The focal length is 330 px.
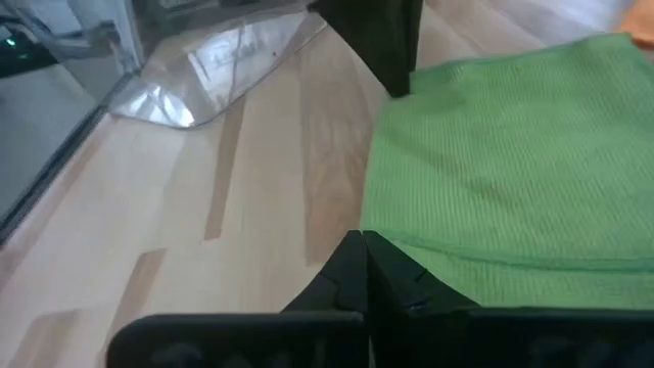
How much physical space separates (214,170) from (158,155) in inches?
2.20

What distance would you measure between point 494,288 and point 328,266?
0.072m

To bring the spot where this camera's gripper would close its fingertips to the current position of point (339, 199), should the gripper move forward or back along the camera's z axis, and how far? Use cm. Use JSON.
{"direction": "forward", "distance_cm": 5.8}

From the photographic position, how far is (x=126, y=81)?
1.124 feet

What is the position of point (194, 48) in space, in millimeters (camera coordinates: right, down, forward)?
(-156, -160, 383)

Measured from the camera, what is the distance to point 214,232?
169 millimetres

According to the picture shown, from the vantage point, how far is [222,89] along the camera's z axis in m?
0.288

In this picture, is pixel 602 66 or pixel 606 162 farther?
pixel 602 66

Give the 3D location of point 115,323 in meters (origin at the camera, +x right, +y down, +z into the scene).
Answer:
(-0.092, 0.060, 0.142)

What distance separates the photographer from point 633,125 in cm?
14.0

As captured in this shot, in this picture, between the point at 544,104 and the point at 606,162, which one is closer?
the point at 606,162

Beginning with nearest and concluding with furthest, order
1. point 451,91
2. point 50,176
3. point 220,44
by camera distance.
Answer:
point 451,91 < point 50,176 < point 220,44

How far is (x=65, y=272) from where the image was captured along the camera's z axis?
0.171 m

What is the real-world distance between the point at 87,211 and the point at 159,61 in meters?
0.236

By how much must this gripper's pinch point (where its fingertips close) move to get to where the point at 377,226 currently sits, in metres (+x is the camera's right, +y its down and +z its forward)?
(0.011, -0.001, 0.034)

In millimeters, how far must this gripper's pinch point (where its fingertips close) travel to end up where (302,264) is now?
44

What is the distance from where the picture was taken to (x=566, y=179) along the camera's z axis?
13.4 cm

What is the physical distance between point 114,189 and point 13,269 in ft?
0.213

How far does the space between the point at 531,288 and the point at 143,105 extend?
1.045ft

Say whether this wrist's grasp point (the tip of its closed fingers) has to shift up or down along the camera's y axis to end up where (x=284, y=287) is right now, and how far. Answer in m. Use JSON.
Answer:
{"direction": "down", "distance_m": 0.024}

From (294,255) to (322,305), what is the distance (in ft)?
0.296

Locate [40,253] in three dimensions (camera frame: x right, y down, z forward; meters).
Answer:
(-0.163, 0.038, 0.186)

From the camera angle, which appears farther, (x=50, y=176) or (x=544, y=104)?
(x=50, y=176)

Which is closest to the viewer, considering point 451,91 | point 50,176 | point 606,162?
point 606,162

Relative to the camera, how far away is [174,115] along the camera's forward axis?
0.271 m

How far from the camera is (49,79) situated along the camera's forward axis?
42.2 cm

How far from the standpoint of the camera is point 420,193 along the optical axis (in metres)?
0.151
